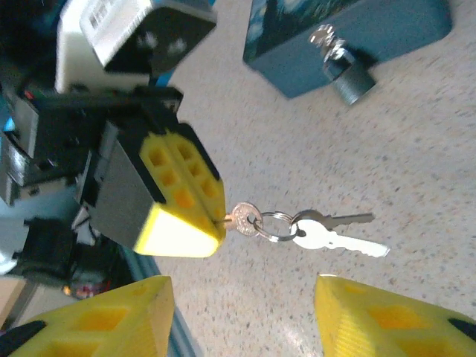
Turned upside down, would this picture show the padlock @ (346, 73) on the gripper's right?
no
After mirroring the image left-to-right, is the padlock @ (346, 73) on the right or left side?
left
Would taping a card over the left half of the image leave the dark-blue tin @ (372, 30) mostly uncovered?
yes
